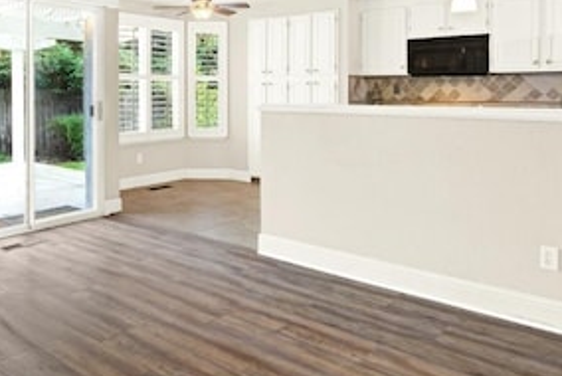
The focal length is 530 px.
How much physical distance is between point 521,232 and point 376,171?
3.00 feet

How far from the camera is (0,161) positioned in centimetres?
451

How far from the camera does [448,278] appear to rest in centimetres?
398

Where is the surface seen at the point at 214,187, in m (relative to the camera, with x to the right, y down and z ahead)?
(-0.99, -0.03, 7.68)

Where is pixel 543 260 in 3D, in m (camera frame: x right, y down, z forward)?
(1.45, 0.37, 3.69)

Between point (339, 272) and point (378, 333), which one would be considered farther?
point (339, 272)

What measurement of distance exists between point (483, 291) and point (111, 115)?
12.2ft

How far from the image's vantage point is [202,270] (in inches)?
165

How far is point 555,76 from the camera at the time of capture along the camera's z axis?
658 cm

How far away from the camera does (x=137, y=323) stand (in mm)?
3191

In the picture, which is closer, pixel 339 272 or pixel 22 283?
pixel 22 283

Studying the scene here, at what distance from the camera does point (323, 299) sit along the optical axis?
384cm

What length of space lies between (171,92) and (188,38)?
2.89 feet

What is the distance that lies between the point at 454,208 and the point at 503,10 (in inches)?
136

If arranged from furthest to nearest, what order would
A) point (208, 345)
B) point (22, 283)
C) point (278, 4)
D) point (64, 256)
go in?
point (278, 4)
point (64, 256)
point (22, 283)
point (208, 345)

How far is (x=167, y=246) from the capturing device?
472 cm

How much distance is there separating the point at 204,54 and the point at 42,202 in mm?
3927

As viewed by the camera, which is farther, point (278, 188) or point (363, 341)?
point (278, 188)

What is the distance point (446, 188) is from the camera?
391cm

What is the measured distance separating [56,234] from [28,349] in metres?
2.26

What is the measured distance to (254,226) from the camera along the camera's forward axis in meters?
5.61

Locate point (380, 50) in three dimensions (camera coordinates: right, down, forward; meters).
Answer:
(1.20, -1.77, 7.05)

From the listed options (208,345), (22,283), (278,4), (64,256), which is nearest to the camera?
(208,345)
